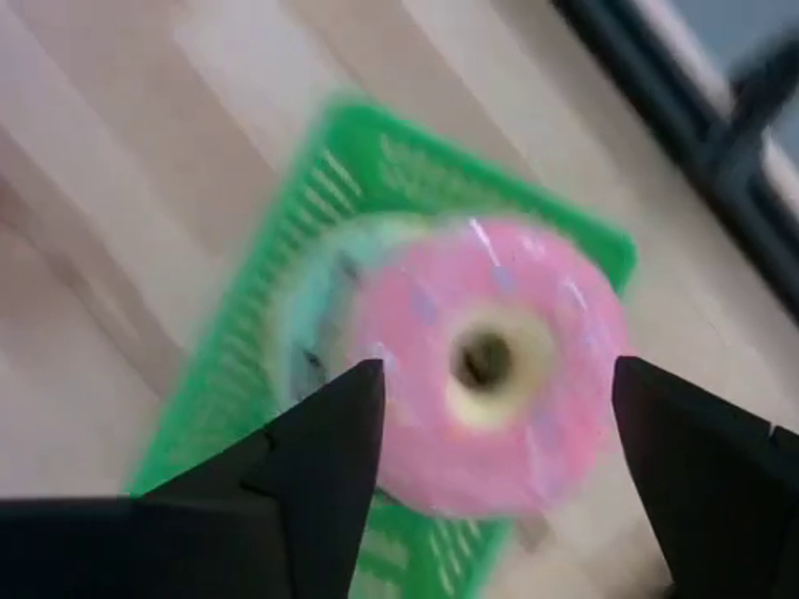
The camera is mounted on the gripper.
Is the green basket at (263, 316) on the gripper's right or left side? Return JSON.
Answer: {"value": "left"}
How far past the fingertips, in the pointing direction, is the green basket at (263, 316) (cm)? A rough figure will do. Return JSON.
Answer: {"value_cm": 6}
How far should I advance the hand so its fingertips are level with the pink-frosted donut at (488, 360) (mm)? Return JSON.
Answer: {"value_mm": 34}
